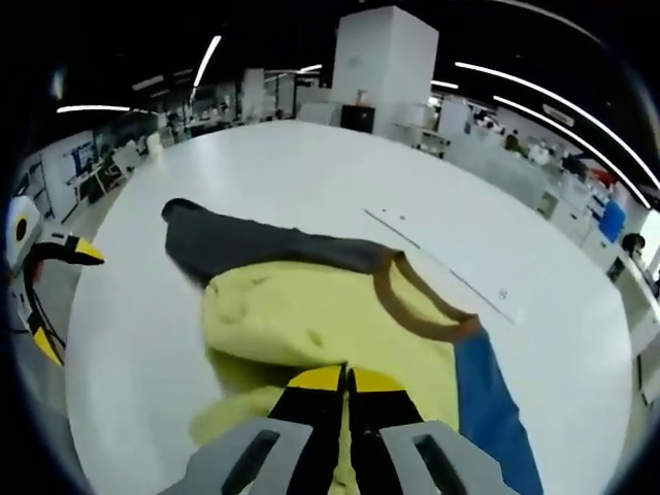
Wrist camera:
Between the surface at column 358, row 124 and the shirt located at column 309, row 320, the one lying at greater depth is the surface at column 358, row 124.
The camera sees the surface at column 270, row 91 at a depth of 385 centimetres.
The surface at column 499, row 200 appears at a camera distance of 51 centimetres.
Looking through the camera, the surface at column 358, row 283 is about 23 centimetres away.
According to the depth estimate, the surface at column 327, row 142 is 74 centimetres from the camera.
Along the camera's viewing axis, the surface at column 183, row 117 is 309 centimetres out.
